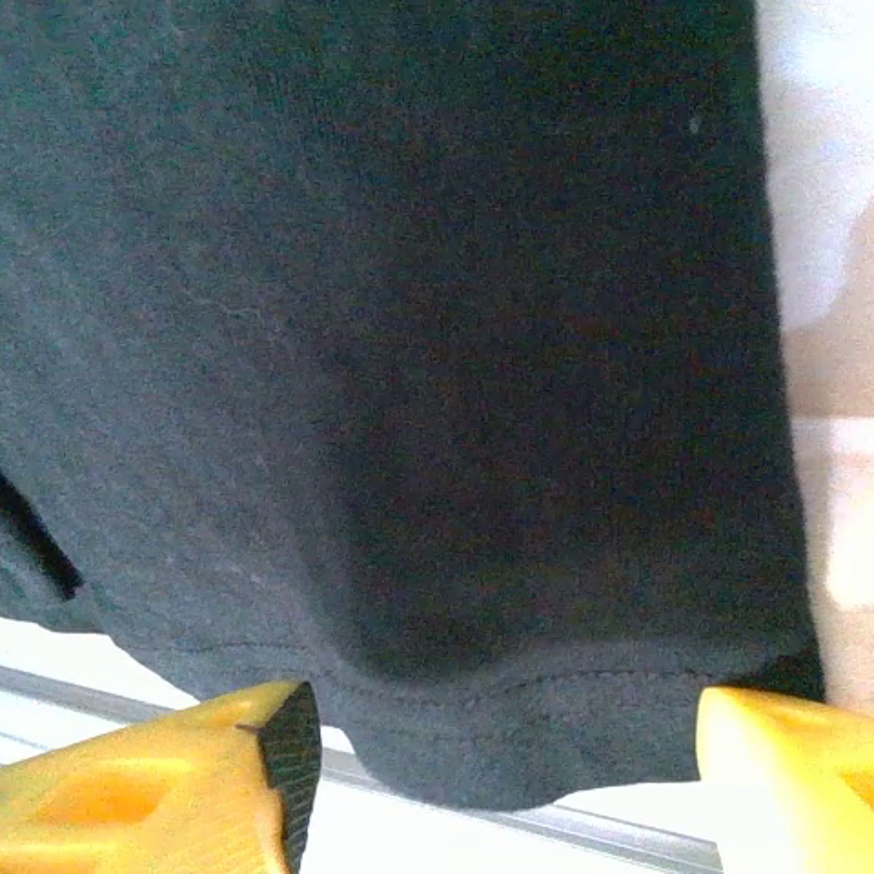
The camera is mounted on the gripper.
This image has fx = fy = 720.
Next target the black cloth at <354, 363>: what gripper-frame move gets the fingertips there in centimetres? A rough figure will do.

2 cm to the left, 5 cm up and 1 cm forward to reach the black cloth at <354, 363>.

